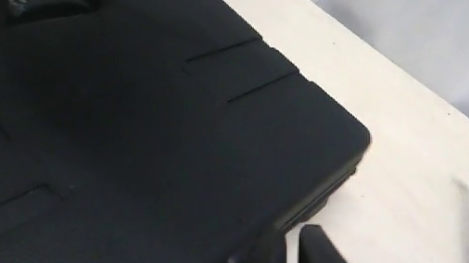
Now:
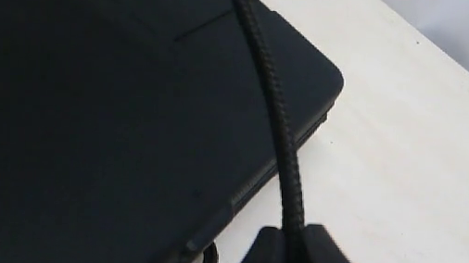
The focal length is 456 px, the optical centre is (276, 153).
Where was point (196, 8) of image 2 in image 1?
[247, 78]
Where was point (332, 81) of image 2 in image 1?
[359, 138]
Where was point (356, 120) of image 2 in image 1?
[387, 179]
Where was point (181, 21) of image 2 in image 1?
[233, 88]
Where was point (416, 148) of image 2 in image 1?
[446, 207]
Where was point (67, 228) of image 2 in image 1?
[137, 237]
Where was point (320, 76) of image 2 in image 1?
[349, 134]
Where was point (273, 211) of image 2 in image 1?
hidden
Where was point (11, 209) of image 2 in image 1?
[98, 220]
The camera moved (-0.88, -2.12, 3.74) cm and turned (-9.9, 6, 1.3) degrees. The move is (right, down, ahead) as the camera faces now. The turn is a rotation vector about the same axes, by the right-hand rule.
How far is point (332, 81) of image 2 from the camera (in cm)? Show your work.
Same point in image 1: (359, 138)
Lens distortion: small
Corrected for the turn = (359, 138) rotated by (9.9, -6, -1.3) degrees = (310, 57)
Shift in y = 57 - 81 = -24 px
Pixels from centre = 57 - 153 = -96 px
Depth = (focal length * move down - pixels from centre * move ahead) / shift = (456 * (-2.12) - (-96) * 3.74) / (-24) = (-966.72 - (-359.04)) / (-24) = -607.68 / (-24) = 25.3 cm
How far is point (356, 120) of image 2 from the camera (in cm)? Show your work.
Same point in image 1: (387, 179)
Lens distortion: small
Corrected for the turn = (387, 179) rotated by (9.9, -6, -1.3) degrees = (338, 98)
Shift in y = 98 - 120 = -22 px
Pixels from centre = 98 - 153 = -55 px
Depth = (focal length * move down - pixels from centre * move ahead) / shift = (456 * (-2.12) - (-55) * 3.74) / (-22) = (-966.72 - (-205.7)) / (-22) = -761.02 / (-22) = 34.6 cm
